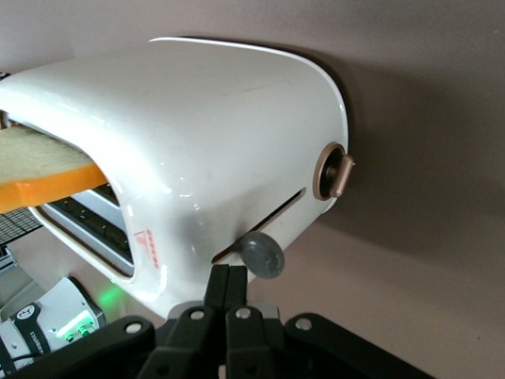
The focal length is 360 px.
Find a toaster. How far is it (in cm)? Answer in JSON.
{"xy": [217, 139], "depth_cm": 17.3}
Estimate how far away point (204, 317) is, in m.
0.11
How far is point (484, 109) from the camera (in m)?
0.21
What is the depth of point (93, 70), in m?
0.23
